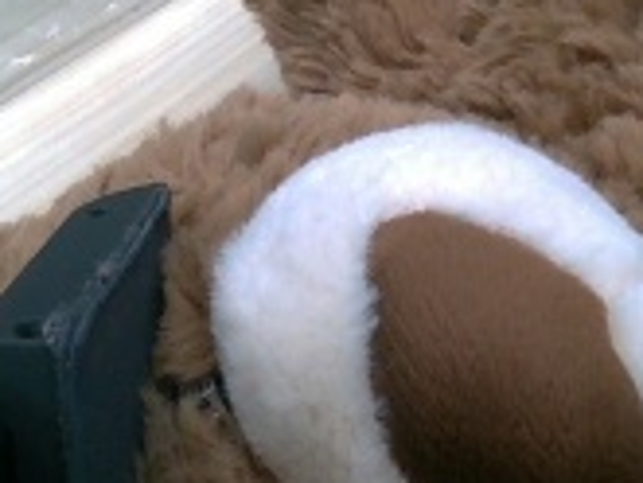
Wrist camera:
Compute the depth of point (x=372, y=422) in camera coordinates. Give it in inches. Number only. 3
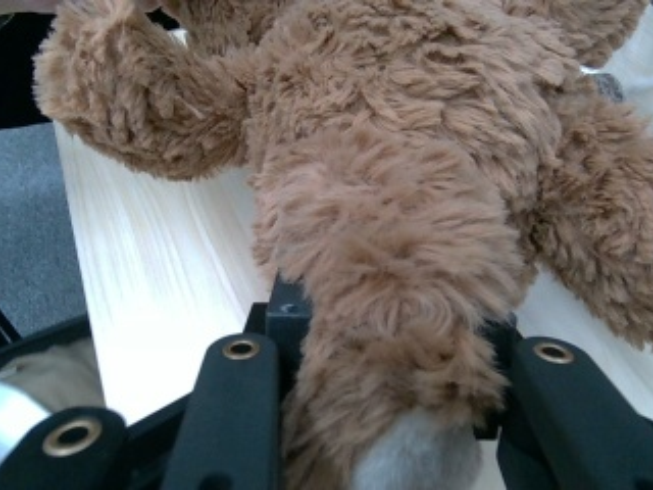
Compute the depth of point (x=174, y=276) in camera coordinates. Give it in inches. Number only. 11
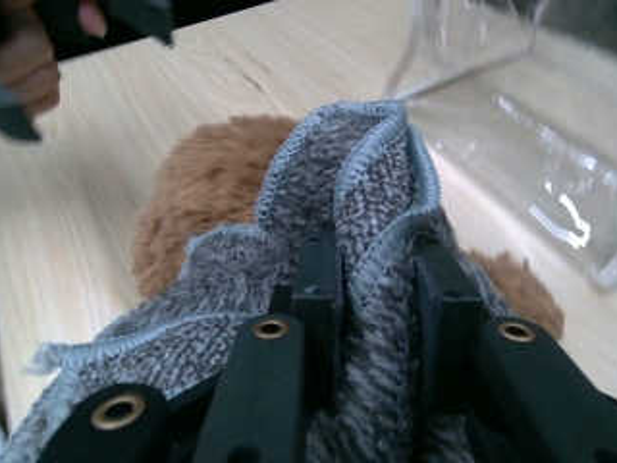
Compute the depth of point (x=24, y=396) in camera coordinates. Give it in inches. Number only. 9
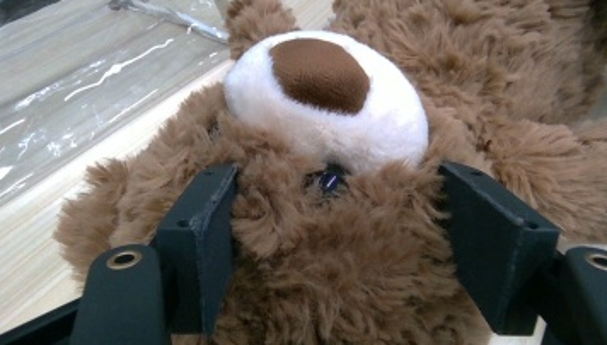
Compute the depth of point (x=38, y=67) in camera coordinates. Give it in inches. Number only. 13
